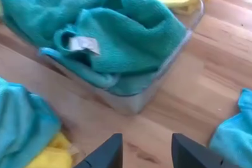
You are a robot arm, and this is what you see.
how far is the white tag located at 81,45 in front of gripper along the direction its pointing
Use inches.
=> 5.6
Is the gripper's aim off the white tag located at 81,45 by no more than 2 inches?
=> no
